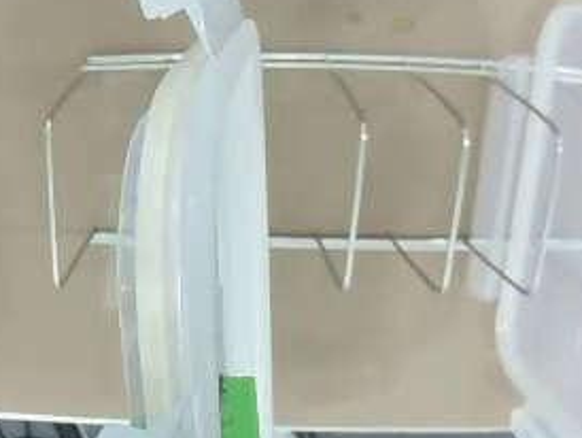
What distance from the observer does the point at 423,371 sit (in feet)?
1.370

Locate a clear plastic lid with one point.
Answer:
(187, 198)

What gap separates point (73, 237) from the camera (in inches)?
14.82

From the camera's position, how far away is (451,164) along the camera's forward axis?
0.379 meters

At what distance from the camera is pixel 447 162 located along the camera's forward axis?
0.379 meters

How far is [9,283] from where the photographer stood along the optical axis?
0.383 meters

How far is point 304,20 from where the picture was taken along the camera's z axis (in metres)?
0.351

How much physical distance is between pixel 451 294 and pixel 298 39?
0.507 feet

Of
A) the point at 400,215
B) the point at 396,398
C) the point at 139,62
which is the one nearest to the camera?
the point at 139,62

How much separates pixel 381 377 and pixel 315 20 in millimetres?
193

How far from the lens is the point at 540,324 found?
1.350 ft

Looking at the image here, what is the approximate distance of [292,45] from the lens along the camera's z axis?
35.4 centimetres

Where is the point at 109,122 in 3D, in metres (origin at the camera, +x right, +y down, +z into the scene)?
(-0.085, -0.046, 0.359)

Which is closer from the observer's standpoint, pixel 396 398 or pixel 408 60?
pixel 408 60

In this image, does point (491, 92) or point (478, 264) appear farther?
point (478, 264)

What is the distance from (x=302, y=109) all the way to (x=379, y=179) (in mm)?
52

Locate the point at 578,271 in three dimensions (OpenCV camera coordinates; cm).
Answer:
(15.8, 2.7, 40.5)

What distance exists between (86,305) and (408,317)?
169 mm
